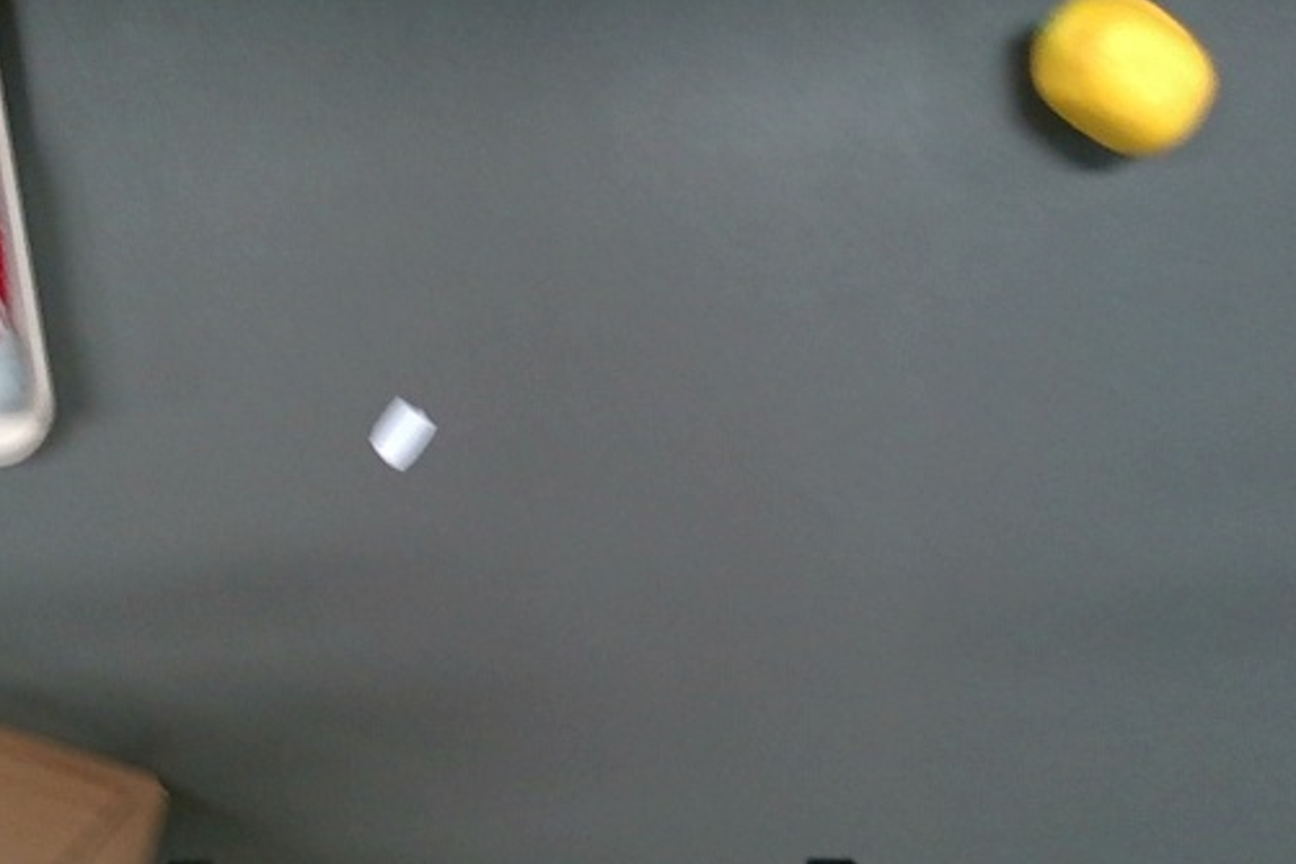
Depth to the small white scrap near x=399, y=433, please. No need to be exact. The camera is 0.51m from the small white scrap near x=399, y=433.
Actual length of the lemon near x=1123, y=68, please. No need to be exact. around 0.09m
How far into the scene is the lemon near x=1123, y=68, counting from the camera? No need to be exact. Estimated at 0.43m.
